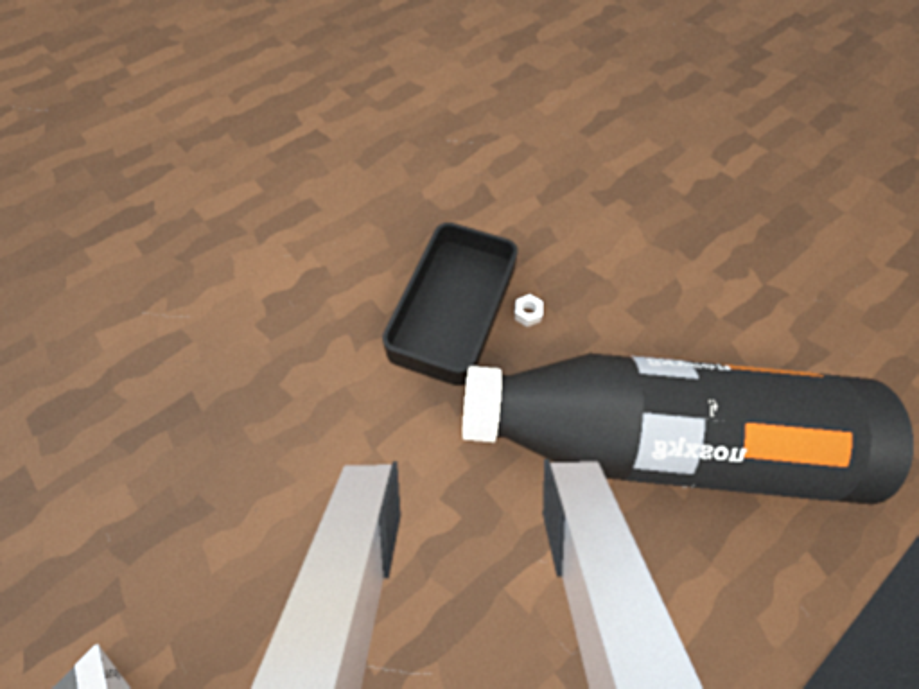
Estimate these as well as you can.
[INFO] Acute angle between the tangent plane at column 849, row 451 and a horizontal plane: 32 degrees
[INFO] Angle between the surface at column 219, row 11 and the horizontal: 0 degrees
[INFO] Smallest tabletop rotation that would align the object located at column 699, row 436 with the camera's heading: 86 degrees
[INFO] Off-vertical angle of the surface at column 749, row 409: 84 degrees
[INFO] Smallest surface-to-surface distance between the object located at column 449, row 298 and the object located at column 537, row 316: 0.7 centimeters
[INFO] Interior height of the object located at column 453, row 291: 1.4 centimeters
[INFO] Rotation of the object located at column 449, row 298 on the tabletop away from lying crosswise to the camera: 70 degrees
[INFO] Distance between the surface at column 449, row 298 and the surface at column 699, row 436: 13.4 centimeters
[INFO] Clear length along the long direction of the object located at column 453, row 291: 7.6 centimeters
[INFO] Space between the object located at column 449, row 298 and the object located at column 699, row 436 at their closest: 0.6 centimeters
